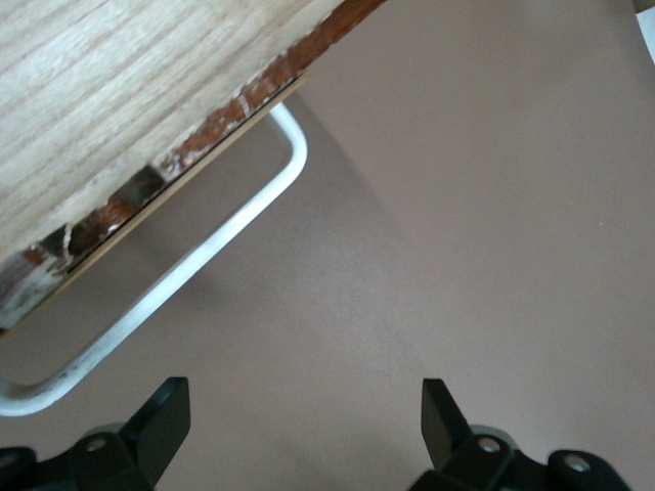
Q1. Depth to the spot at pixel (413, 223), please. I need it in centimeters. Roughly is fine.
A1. About 37 centimeters.

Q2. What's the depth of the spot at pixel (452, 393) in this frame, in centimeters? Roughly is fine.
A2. 40 centimeters.

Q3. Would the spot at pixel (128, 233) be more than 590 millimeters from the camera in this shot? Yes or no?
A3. No.

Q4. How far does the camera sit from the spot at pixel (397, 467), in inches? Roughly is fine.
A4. The camera is 15 inches from the spot at pixel (397, 467).

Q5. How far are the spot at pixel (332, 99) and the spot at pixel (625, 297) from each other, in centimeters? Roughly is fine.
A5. About 43 centimeters.

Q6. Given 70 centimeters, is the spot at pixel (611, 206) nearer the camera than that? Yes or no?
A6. Yes.

